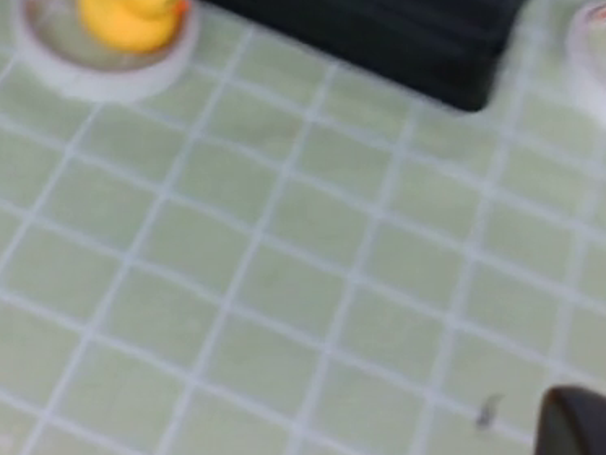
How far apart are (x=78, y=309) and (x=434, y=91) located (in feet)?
0.752

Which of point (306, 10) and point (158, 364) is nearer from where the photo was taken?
point (158, 364)

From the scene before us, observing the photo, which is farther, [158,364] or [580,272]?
[580,272]

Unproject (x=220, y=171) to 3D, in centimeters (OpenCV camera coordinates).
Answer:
(-4.0, -2.7, 47.8)

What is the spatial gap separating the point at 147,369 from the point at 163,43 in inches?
6.80

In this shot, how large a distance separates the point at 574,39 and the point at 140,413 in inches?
13.14

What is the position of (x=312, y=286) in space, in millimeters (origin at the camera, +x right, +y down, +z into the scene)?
(4, 28, 460)

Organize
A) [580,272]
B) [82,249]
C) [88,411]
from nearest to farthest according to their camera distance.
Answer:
1. [88,411]
2. [82,249]
3. [580,272]

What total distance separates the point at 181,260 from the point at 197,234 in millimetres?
16

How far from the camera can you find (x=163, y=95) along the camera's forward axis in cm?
49.0

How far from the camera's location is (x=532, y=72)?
570 millimetres

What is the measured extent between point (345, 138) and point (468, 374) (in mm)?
134

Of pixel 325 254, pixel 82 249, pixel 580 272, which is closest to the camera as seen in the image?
pixel 82 249

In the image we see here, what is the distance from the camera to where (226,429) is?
0.413 m

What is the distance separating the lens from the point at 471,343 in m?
0.468

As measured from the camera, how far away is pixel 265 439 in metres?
0.416

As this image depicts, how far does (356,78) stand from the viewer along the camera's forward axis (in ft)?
1.744

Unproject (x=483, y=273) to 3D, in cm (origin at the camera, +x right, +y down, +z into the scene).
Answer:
(8.7, 2.2, 49.0)

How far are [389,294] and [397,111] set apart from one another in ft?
0.363

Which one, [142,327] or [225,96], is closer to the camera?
[142,327]

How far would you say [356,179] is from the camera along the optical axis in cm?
49.8

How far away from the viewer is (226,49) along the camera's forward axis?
51.7 cm

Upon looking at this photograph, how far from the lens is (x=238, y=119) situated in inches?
19.54
